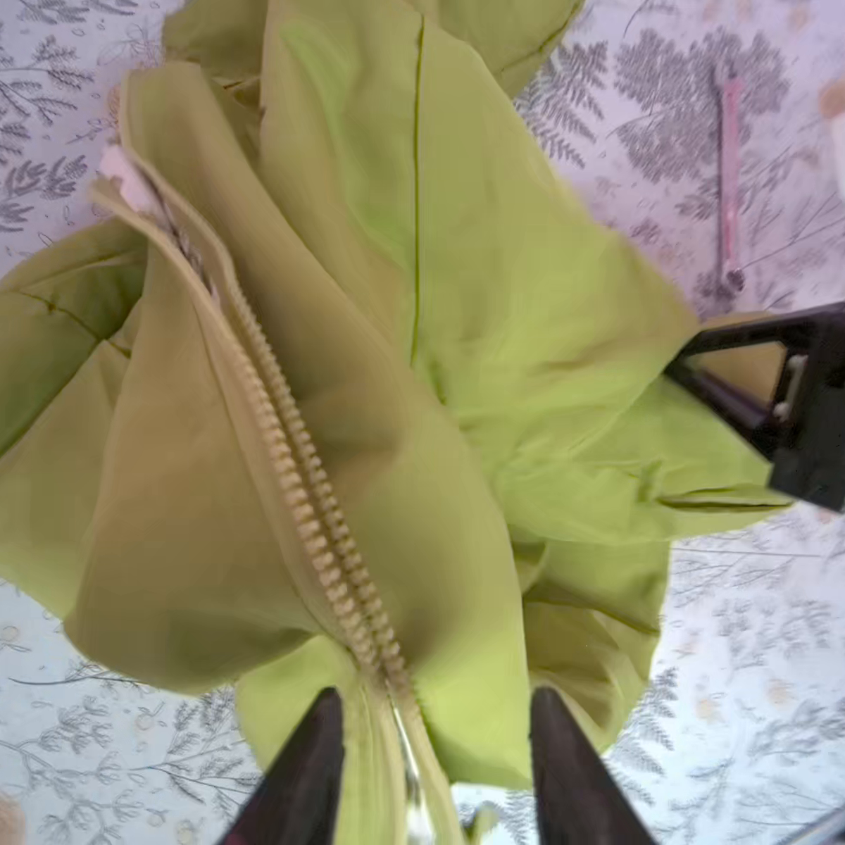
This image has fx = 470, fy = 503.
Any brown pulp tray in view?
No.
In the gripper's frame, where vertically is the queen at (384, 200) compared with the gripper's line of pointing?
Queen not found.
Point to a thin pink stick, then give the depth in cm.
(731, 167), 35 centimetres
